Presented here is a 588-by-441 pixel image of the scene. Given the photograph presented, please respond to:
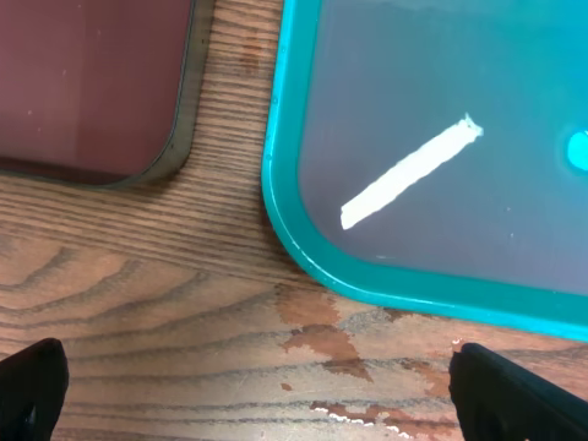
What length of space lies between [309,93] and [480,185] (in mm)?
77

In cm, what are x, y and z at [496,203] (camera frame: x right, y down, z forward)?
(7.8, -0.6, 16.0)

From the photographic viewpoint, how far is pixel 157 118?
0.16 m

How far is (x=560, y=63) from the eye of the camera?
6.35 inches

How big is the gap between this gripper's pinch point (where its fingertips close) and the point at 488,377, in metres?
0.05

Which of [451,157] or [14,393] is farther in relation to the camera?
[451,157]

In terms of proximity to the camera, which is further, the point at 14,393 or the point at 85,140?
the point at 85,140

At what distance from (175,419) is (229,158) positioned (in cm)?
11.2

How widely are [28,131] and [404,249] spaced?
0.17 meters

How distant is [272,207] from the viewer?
15.2 centimetres

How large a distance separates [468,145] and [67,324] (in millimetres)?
183

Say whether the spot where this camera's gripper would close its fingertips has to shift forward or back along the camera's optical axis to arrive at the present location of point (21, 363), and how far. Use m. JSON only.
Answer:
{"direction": "back", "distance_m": 0.021}

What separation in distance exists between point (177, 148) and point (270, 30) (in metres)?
0.07

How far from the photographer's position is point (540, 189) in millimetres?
160

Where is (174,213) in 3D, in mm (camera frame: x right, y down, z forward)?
(-51, -3, 165)

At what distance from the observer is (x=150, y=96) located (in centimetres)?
16.4

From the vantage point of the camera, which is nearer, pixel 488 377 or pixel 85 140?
pixel 488 377

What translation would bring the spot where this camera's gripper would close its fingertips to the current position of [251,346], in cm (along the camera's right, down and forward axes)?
(-0.8, 1.7, 6.7)

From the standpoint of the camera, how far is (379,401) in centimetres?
15.9

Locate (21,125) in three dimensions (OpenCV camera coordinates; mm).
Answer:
(-120, -42, 164)

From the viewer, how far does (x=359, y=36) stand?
16.5cm

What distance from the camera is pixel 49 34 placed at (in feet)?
0.55

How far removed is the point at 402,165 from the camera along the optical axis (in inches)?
6.39

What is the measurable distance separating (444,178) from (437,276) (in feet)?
0.13

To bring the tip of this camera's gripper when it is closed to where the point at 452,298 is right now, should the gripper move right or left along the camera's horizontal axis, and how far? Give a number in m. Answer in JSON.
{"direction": "right", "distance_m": 0.067}
